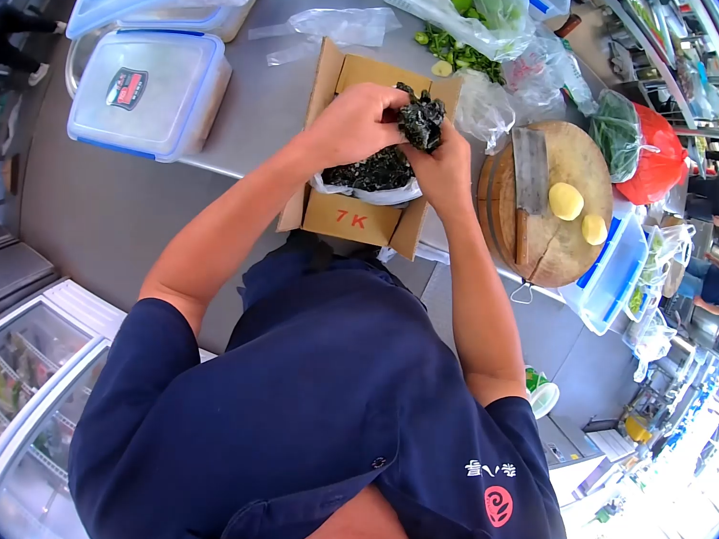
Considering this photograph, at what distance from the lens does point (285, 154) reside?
26.1 cm

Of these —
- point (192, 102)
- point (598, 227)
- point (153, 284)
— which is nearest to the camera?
point (153, 284)

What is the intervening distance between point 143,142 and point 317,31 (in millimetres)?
417

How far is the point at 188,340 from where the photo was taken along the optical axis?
0.253m

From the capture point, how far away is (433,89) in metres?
0.477

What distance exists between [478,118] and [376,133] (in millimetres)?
379

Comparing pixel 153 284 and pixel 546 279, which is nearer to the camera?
pixel 153 284

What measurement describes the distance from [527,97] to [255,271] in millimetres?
719

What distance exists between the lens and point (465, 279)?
344 millimetres

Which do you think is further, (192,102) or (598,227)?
(598,227)

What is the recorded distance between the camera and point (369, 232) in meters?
0.554

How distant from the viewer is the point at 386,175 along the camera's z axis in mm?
443

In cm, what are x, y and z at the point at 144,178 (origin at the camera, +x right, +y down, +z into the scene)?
(-187.5, -78.3, 197.2)

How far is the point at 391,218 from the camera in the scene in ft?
1.758

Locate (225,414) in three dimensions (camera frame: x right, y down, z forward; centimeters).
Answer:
(-9.8, 10.7, 18.1)

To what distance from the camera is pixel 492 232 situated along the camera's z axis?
624mm

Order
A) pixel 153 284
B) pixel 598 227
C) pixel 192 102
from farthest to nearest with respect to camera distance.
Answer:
pixel 598 227, pixel 192 102, pixel 153 284

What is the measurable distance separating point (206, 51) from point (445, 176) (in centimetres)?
46.5

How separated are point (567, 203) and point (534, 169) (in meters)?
0.107

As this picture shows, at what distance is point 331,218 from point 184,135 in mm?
317

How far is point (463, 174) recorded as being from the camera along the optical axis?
30.5cm

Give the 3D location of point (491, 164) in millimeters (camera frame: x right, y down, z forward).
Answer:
(302, -239, 596)

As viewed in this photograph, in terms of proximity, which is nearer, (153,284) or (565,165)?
(153,284)
